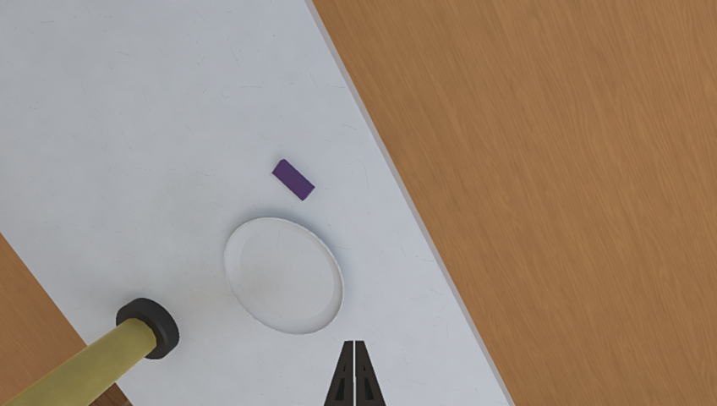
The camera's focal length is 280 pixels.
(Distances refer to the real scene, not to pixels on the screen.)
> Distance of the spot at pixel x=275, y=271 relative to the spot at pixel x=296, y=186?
109 millimeters
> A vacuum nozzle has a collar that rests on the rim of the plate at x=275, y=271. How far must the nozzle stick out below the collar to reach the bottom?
9 millimeters
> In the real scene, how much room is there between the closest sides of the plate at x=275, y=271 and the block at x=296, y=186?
24 millimeters
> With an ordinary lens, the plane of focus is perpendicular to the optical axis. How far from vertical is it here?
67 deg
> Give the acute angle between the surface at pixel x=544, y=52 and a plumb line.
90 deg
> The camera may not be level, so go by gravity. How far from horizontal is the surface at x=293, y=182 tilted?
1 deg
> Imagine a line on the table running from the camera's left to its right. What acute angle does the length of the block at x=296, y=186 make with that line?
40 deg
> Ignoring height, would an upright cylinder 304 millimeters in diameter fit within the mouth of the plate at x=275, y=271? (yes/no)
no
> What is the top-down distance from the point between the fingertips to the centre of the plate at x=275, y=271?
138 millimeters
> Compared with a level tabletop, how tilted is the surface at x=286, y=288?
0 deg
